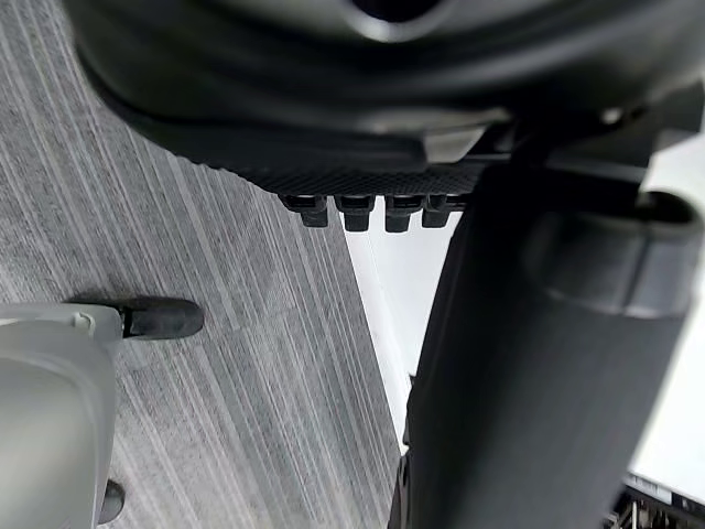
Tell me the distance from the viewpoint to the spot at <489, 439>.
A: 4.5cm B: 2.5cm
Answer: A
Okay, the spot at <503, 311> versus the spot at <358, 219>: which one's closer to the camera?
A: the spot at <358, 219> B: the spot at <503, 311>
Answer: B
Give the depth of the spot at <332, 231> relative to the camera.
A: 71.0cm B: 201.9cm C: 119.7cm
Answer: A
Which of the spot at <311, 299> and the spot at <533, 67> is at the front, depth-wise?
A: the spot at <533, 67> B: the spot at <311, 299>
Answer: A
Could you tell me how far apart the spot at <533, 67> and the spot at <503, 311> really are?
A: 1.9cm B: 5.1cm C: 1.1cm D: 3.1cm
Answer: D
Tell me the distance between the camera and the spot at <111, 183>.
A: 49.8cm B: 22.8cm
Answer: A
